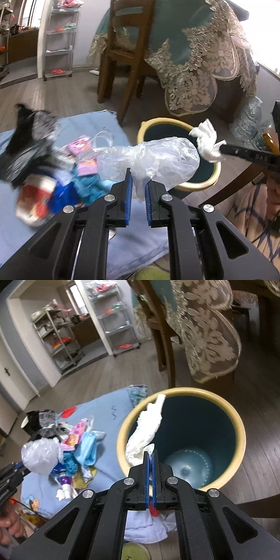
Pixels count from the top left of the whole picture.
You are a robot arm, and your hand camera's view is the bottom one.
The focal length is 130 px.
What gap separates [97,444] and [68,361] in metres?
2.54

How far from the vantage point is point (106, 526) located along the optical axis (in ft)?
0.14

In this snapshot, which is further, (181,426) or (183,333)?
(181,426)

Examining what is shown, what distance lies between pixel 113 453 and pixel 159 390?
575 mm

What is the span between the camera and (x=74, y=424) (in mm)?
438

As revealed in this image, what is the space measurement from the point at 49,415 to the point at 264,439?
0.77 meters

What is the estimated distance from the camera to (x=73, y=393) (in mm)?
1241

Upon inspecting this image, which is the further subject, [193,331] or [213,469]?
[213,469]

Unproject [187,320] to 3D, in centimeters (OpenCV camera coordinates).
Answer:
(8.7, -19.7, 19.2)

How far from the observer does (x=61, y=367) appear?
2.08 m

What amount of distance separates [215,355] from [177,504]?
0.865 feet

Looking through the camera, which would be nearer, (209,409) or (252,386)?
(209,409)

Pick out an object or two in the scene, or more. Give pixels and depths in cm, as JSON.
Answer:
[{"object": "white crumpled tissue", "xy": [145, 430], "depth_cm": 13.9}]

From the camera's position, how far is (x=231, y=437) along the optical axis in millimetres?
231

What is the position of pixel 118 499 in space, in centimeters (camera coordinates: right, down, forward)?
(-1.2, 4.3, 6.1)

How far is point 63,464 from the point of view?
0.28 metres

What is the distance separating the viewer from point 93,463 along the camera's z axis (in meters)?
0.29

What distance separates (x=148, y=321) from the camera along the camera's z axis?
603 mm
